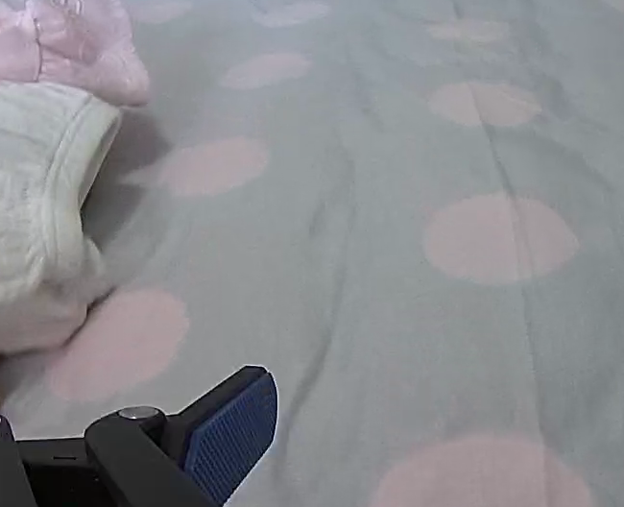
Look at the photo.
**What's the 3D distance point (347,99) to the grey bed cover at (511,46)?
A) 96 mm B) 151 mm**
B) 151 mm

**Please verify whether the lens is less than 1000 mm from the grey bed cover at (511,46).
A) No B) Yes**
B) Yes

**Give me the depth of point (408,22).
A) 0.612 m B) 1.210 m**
A) 0.612 m

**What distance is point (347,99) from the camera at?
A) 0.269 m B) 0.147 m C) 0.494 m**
C) 0.494 m

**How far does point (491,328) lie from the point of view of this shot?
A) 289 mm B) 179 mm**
A) 289 mm

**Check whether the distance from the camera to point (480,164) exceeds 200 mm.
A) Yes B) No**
A) Yes

